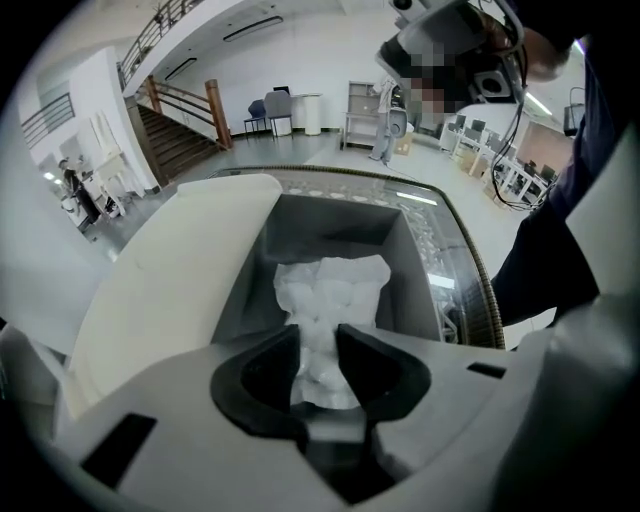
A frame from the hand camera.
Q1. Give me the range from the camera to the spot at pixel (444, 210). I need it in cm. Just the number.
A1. 23.3

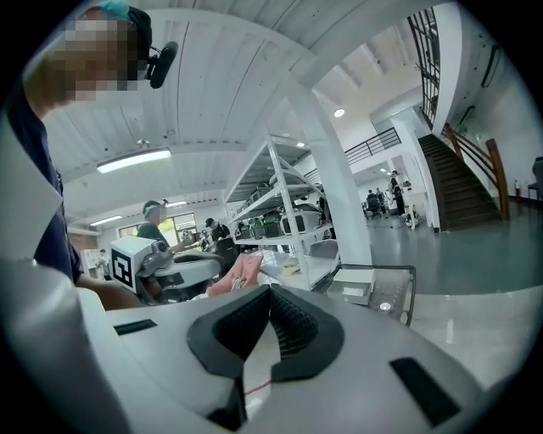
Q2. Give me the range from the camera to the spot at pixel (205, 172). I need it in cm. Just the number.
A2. 270.8

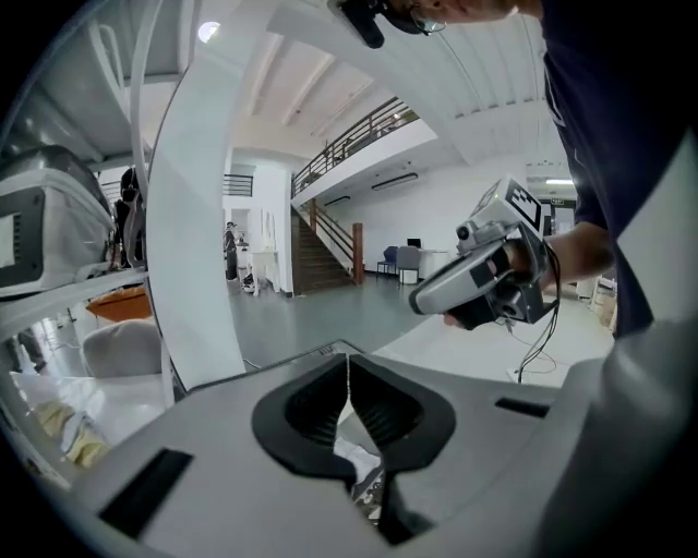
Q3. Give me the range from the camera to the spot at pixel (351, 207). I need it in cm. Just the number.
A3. 457.2

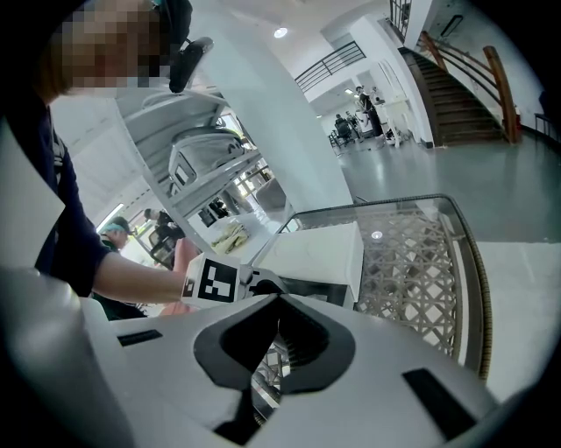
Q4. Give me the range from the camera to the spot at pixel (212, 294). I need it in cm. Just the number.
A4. 14.2

